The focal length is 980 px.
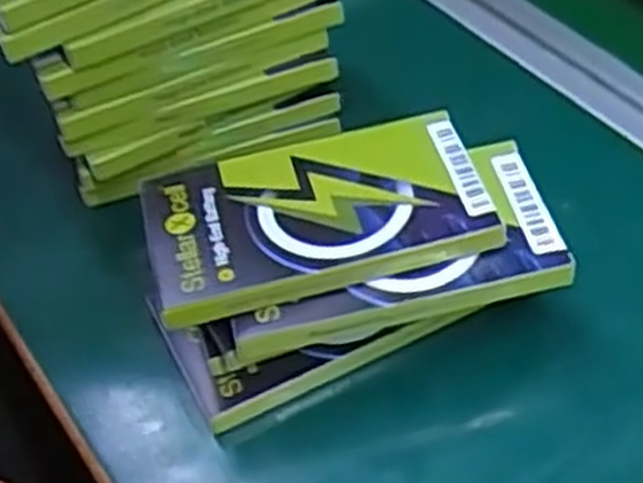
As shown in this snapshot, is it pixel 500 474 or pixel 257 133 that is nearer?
pixel 500 474

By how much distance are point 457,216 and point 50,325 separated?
0.804 ft

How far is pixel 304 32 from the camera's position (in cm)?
48.2

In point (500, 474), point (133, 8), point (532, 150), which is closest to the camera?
point (500, 474)

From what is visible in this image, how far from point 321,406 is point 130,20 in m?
0.187

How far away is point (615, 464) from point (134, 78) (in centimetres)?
27.0

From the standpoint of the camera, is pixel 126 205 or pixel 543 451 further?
pixel 126 205

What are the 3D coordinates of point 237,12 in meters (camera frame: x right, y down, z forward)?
(-0.038, -0.104, 0.459)

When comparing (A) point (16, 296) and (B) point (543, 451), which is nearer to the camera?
(B) point (543, 451)

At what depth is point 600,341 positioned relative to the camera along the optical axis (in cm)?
41.4

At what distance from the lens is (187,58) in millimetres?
463

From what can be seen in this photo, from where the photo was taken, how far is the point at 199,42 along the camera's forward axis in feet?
1.511

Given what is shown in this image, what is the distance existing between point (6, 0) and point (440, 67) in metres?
0.238

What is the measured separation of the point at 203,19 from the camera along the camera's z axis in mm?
453

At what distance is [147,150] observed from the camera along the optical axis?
482 mm

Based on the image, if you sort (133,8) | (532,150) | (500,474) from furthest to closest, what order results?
(532,150), (133,8), (500,474)

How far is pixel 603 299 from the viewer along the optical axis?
1.404ft

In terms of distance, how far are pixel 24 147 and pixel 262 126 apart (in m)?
0.131

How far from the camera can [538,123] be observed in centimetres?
50.7

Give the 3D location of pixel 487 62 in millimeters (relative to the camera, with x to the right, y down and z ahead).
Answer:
(91, -98, 542)

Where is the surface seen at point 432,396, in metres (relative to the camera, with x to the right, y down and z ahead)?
(0.048, 0.067, 0.420)

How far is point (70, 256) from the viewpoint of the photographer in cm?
50.1

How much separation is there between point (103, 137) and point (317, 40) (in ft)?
0.370
